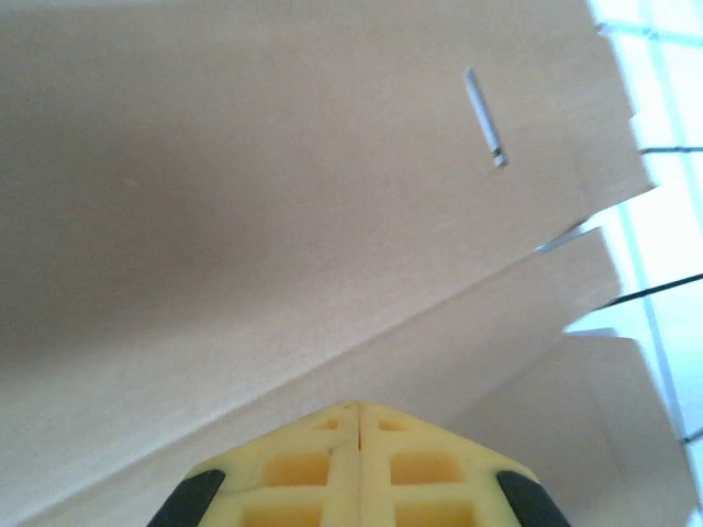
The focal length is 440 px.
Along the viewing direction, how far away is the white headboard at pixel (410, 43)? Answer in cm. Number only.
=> no white headboard in view
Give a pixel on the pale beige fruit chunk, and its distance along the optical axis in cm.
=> pale beige fruit chunk not visible
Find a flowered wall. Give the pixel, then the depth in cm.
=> no flowered wall visible
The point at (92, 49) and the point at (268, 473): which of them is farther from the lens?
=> point at (92, 49)
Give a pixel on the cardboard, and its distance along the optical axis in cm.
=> (275, 198), 18.6 centimetres
